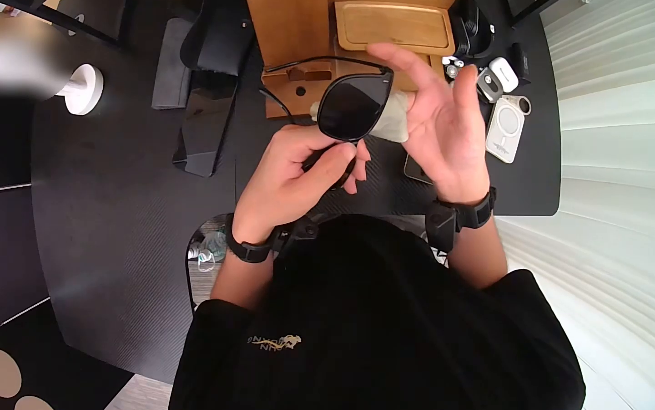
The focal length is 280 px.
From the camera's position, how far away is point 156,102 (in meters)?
0.369

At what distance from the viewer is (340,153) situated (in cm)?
22.1

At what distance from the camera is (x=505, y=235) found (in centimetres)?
66.7

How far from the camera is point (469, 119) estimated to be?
18.8 centimetres

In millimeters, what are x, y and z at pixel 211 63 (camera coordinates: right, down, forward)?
(-174, -219, 364)

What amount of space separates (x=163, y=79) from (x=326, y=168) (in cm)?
34.4

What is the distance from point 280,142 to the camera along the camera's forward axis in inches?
8.62

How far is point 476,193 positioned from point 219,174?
0.351 m

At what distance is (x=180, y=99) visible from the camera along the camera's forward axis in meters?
0.371

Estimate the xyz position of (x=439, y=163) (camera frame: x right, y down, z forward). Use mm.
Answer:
(110, -41, 258)

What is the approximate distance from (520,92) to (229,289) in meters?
0.561

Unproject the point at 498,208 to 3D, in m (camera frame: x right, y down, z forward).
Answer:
(0.466, 0.008, 0.661)

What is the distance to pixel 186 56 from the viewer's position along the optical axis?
35.1 centimetres

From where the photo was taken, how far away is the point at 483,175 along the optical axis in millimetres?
250

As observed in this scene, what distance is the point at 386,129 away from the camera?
24.6cm
